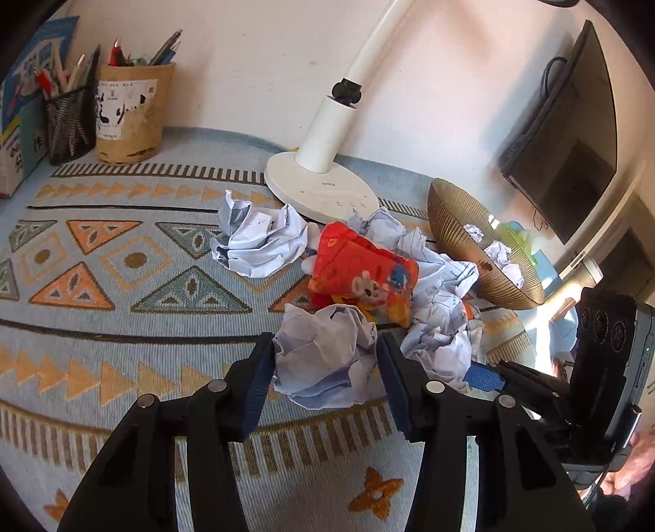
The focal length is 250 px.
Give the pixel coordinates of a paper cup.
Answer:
[131, 111]

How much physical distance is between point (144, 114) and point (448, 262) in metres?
0.37

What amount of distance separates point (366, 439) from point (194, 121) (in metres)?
0.41

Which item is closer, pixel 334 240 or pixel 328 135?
pixel 334 240

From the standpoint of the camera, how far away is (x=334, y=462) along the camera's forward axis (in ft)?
0.40

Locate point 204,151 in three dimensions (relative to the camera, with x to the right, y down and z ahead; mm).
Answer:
(-161, -163, 280)

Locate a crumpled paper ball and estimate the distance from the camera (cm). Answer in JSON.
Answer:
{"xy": [326, 360], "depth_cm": 9.5}

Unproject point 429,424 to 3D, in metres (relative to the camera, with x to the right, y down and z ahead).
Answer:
(0.032, 0.046, 0.062)

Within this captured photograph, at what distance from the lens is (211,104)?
0.873ft

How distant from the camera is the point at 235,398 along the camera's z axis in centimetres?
7.2

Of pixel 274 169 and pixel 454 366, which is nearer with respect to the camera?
pixel 454 366

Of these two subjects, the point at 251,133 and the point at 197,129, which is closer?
the point at 197,129

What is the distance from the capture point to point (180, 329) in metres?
0.14

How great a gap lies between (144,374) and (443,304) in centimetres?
23.7

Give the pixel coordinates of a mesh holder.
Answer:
(68, 119)

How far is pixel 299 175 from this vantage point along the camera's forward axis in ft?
0.97

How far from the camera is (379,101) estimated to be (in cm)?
32.8

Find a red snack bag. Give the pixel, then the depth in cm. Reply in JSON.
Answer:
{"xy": [362, 274], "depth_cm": 16.9}

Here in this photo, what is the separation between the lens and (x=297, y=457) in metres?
0.12

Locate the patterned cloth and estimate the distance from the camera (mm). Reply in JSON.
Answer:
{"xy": [123, 311], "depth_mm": 126}

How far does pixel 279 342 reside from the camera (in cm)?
11.0

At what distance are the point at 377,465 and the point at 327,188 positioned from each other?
0.29m
